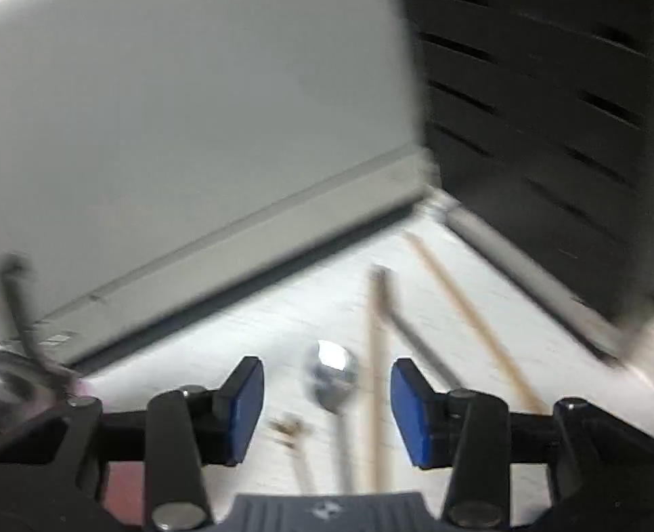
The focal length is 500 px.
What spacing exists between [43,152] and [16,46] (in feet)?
0.23

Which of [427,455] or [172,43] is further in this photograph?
[172,43]

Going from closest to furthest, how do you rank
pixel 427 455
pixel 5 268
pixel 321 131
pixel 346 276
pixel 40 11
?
pixel 427 455
pixel 5 268
pixel 40 11
pixel 321 131
pixel 346 276

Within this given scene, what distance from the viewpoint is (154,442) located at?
75 mm

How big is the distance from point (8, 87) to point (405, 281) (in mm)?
304

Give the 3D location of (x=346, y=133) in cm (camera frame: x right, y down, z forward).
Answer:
(1.5, -9.7, 36.4)

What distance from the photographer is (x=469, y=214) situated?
13.13 inches

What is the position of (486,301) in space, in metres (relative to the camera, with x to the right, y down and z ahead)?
(0.112, 0.026, 0.343)

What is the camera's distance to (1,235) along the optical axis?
287 millimetres

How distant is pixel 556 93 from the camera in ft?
0.61

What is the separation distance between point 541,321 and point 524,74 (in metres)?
0.18

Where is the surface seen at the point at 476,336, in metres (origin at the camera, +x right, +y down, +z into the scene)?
(0.099, 0.047, 0.324)

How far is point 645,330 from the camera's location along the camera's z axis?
0.792 feet

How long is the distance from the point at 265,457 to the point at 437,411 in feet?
0.73

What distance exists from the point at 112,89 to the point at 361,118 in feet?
0.59

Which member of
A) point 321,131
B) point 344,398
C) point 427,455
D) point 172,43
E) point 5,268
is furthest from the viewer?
point 321,131

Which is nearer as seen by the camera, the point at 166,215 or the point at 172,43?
the point at 172,43

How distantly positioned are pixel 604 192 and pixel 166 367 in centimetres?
31.8

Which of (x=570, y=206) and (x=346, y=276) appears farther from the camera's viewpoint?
(x=346, y=276)

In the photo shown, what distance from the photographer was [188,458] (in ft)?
0.23

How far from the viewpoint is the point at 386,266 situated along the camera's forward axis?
1.295 feet

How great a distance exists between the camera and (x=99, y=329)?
361 millimetres

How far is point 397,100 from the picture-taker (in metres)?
0.37
